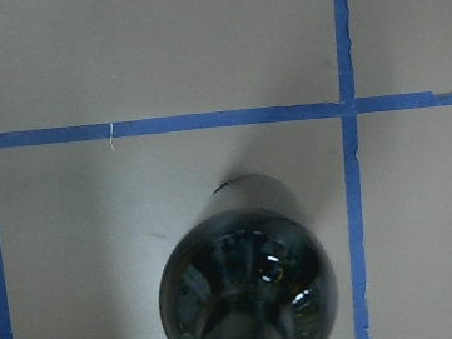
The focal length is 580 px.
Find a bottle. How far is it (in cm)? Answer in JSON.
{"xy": [248, 285], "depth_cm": 20.3}
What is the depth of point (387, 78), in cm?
36.8
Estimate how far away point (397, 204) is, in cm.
37.7
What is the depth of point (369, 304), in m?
0.384
